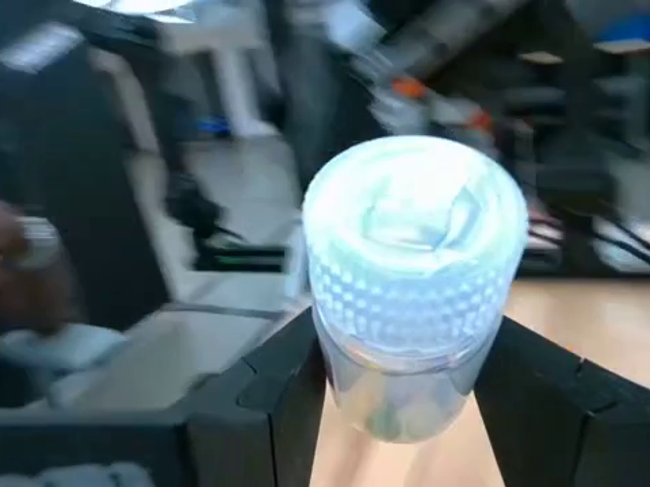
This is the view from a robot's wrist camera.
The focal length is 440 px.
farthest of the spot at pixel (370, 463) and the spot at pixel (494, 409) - the spot at pixel (370, 463)
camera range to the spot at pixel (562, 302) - 0.500 meters
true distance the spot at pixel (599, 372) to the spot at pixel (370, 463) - 0.323 meters
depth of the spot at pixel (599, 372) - 0.066 meters
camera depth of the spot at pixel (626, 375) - 0.377 meters
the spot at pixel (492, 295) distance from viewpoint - 0.058 meters
